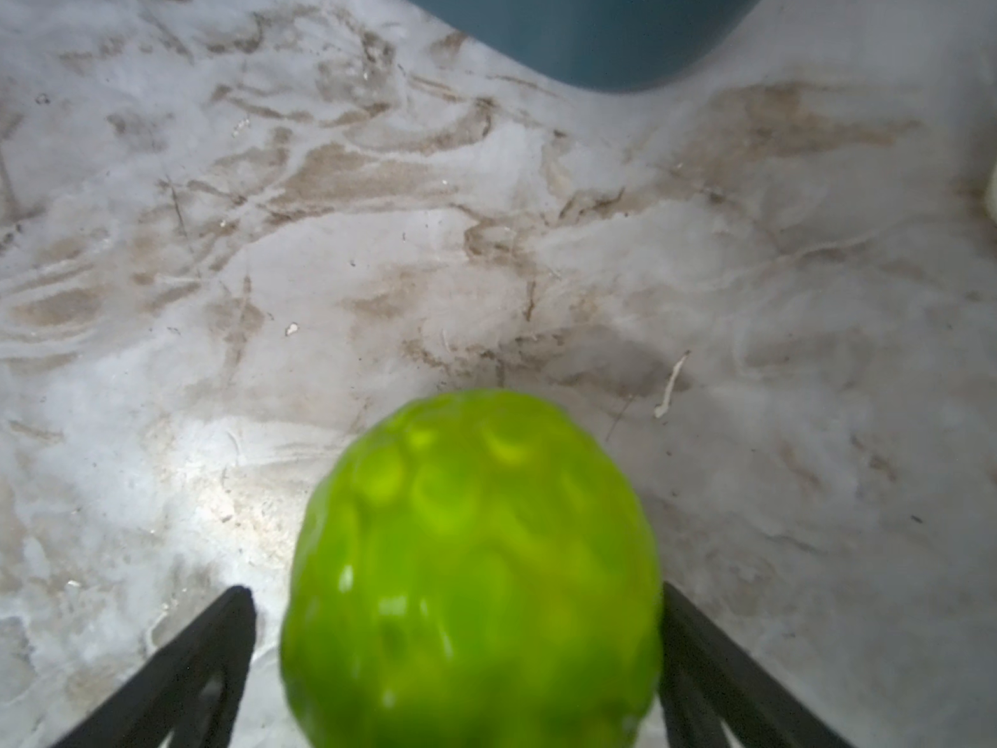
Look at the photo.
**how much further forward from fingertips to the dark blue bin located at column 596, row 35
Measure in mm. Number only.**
56

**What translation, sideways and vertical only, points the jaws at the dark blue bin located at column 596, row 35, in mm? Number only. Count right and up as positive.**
[32, 107]

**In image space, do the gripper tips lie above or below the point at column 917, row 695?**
above

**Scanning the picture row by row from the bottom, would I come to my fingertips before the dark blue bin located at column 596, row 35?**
yes

